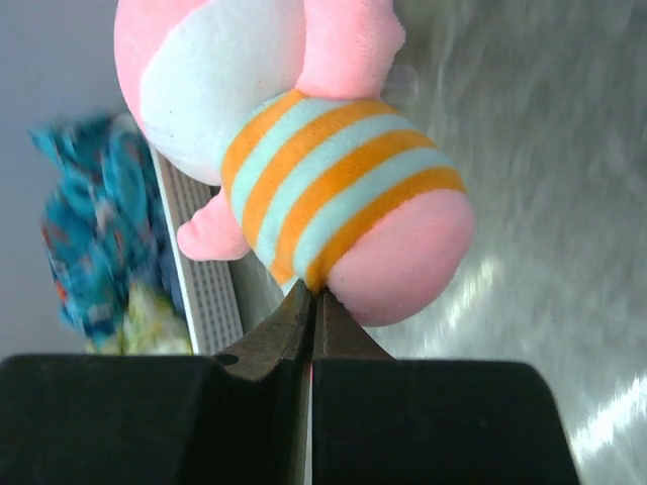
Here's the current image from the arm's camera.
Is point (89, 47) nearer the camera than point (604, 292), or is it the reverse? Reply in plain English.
In this photo, of point (89, 47) and point (604, 292), the one closer to the camera is point (604, 292).
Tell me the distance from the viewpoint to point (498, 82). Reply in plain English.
The range from the camera to point (498, 82) is 0.304 m.
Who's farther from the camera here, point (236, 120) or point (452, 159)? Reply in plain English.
Between point (236, 120) and point (452, 159), the one lying at greater depth is point (452, 159).
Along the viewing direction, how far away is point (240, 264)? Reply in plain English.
The depth of point (240, 264) is 0.484 m.
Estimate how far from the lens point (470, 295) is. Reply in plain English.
Relative to the camera, point (470, 295) sits at a depth of 0.323 m.
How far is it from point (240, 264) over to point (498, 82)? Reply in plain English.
The estimated distance from point (498, 82) to point (240, 264) is 0.336 m.
